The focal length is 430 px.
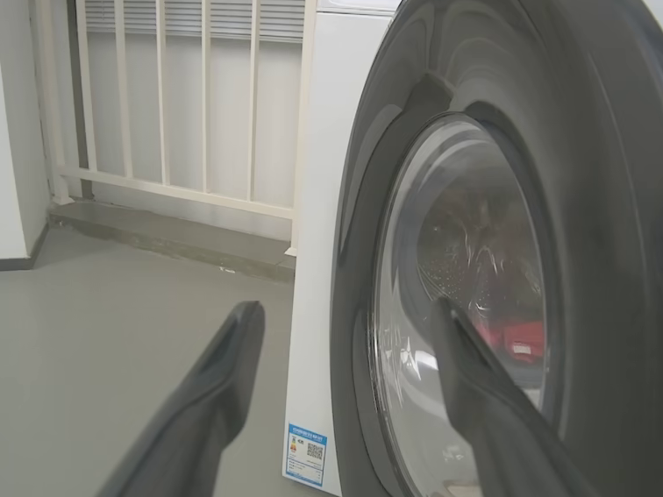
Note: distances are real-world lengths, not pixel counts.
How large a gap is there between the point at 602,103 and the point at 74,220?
206.8 cm

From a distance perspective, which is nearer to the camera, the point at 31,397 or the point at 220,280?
the point at 31,397

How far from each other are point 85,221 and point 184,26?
89.2cm

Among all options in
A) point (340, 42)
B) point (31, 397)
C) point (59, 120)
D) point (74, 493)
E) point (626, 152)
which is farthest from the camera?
point (59, 120)

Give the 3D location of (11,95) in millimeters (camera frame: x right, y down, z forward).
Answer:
(-1071, -512, 1453)

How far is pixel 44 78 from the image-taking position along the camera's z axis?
64.95 inches

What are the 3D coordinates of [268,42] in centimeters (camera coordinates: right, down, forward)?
(-20.0, -66.5, 141.4)

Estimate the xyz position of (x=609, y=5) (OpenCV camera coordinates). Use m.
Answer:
(0.086, -0.075, 0.129)

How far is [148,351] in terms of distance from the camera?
1.12m

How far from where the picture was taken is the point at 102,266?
164.0cm

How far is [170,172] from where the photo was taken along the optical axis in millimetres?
1686

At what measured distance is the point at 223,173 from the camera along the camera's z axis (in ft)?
5.31

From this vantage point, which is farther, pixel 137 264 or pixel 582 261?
pixel 137 264

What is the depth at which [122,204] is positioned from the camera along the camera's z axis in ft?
6.18

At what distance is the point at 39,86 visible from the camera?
1.66 meters

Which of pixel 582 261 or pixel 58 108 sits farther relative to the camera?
pixel 58 108

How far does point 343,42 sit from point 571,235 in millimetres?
437

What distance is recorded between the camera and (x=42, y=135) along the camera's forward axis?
5.621 ft

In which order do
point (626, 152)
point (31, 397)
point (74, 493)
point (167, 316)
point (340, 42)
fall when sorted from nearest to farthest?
point (626, 152), point (340, 42), point (74, 493), point (31, 397), point (167, 316)

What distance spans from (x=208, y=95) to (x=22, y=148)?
69.2 centimetres

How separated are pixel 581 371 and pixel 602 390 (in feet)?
0.04

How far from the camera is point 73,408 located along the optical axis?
882 mm

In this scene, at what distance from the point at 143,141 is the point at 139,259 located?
45.7 centimetres
